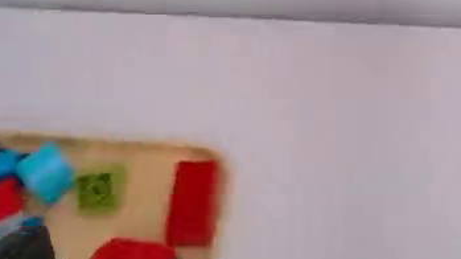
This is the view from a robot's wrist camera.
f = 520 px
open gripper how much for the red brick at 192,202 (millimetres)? approximately 38mm
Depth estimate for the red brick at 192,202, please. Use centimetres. approximately 39.8cm
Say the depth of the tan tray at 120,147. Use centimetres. approximately 45.5cm
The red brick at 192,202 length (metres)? approximately 0.067m
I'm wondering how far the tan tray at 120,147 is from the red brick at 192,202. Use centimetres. approximately 10.0cm
